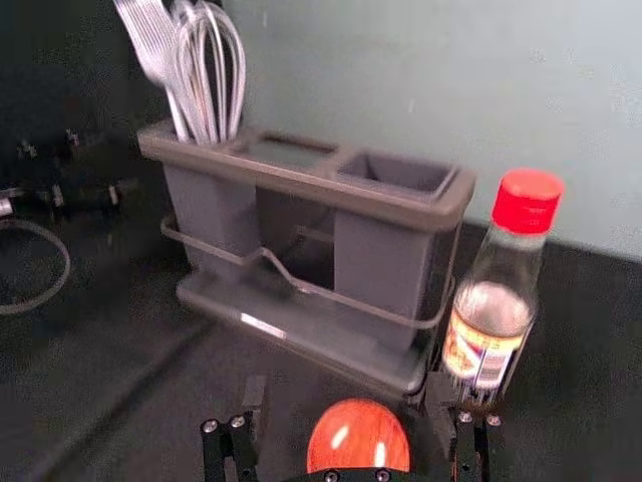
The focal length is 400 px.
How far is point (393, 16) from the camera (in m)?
0.68
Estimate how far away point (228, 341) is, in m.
0.33
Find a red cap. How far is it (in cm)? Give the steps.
Location: (529, 195)
Endpoints: (498, 192), (554, 210)
Span in the image = √((554 − 498)² + (210 − 192)²) = 59 px
Physical span ≈ 2.8 cm
Depth = focal length × physical span / span in the image = 400 × 2.8 / 59 = 19.0 cm
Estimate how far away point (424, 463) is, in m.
0.25
